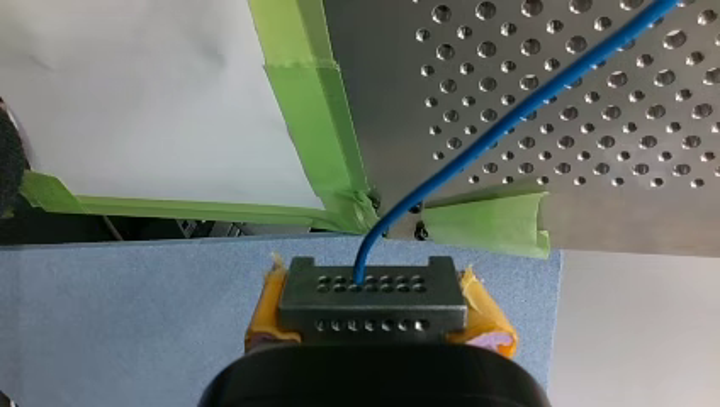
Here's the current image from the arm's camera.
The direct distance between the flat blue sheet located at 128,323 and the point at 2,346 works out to 15.9 centimetres.
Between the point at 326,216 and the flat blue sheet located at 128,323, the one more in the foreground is the point at 326,216.
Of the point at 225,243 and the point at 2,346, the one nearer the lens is the point at 225,243.
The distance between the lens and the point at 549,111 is 27.3 centimetres.
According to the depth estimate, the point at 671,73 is 24.3 centimetres from the camera.
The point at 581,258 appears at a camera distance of 56.2 centimetres.
